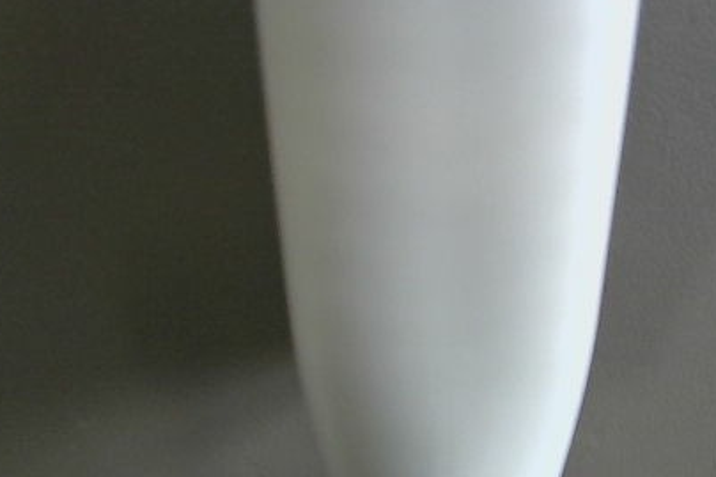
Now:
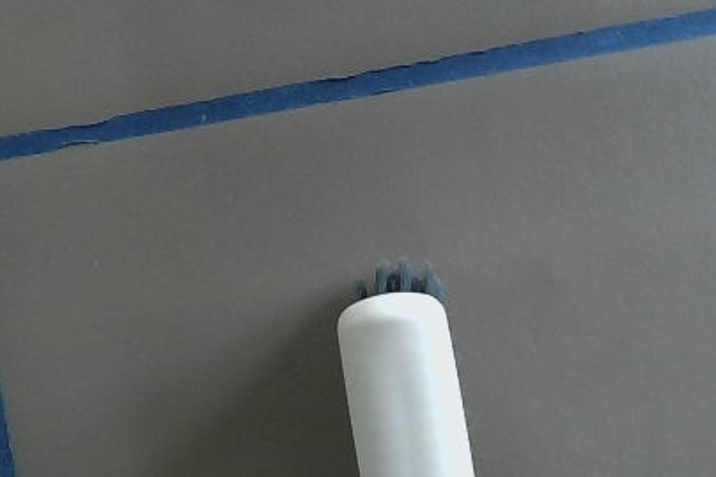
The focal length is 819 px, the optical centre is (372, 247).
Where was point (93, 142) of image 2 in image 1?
out of view
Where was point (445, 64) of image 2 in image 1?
out of view
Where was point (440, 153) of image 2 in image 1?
out of view
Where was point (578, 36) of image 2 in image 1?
out of view
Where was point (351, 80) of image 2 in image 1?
out of view
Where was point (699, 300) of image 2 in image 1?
out of view
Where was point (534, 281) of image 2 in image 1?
out of view
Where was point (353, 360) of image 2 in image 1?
out of view
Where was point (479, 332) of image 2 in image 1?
out of view
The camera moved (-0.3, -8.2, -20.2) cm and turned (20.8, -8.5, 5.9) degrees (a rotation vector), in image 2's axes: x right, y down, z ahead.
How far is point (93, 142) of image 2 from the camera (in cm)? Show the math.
Same point in image 1: out of view, so can't triangulate
Depth by eye ≈ 34.7 cm
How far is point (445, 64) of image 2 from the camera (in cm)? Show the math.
Same point in image 1: out of view, so can't triangulate
Depth by eye ≈ 33.0 cm
